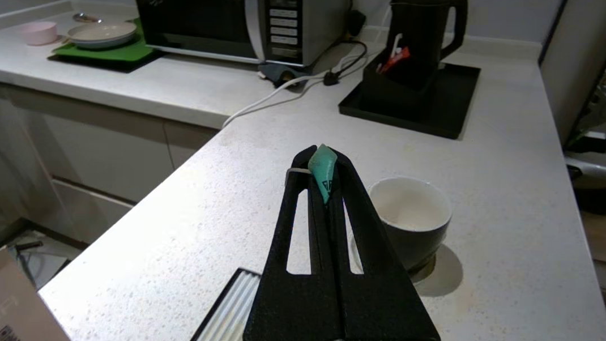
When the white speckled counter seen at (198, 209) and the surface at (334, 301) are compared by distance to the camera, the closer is the surface at (334, 301).
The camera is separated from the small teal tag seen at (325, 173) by 0.106 m.
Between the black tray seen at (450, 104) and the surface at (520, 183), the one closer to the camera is the surface at (520, 183).
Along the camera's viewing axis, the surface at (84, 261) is 0.452 m out.
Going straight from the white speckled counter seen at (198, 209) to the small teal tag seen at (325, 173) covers 0.459 m.
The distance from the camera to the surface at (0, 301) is 0.271 m.
